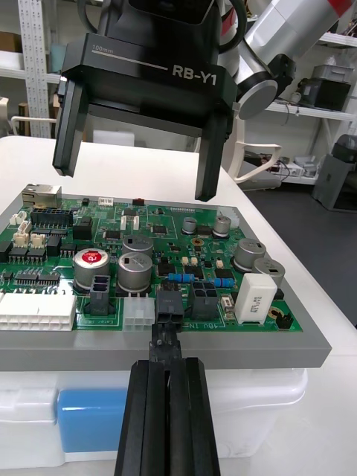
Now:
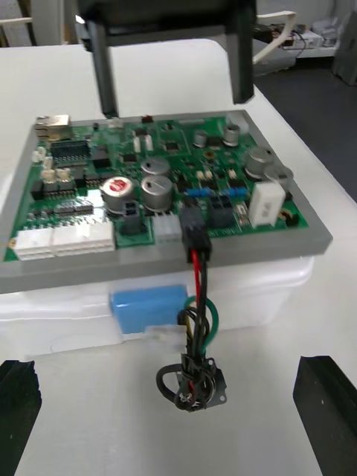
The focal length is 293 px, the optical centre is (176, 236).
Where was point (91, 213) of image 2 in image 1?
[57, 284]
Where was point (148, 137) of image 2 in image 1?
[136, 217]
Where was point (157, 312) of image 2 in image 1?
[112, 423]
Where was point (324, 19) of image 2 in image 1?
[305, 156]
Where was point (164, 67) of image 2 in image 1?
[165, 170]
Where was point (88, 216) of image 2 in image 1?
[50, 286]
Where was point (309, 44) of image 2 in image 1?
[293, 172]
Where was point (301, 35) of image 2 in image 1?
[286, 165]
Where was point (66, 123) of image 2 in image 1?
[55, 192]
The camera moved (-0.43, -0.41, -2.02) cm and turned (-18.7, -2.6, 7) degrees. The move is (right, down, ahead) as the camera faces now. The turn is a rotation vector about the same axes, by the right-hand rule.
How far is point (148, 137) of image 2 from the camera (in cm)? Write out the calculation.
In image 1: (136, 217)
Lens distortion: small
Without the rotation = (136, 217) rotated by (18.7, 2.6, -7) degrees = (139, 121)
Parallax in y = 121 - 137 = -16 px
Pixels from centre = 121 - 236 = -115 px
Depth = (focal length × move down - pixels from centre × move ahead) / parallax = (293 × (-0.41) - (-115) × (-2.02)) / (-16) = (-120.13 - 232.3) / (-16) = -352.43 / (-16) = 22.0 cm
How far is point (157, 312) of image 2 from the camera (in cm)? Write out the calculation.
In image 1: (112, 423)
Lens distortion: small
Without the rotation = (112, 423) rotated by (18.7, 2.6, -7) degrees = (148, 312)
Parallax in x = 148 - 157 = -9 px, too small to triangulate
Estimated depth ≈ 20.0 cm
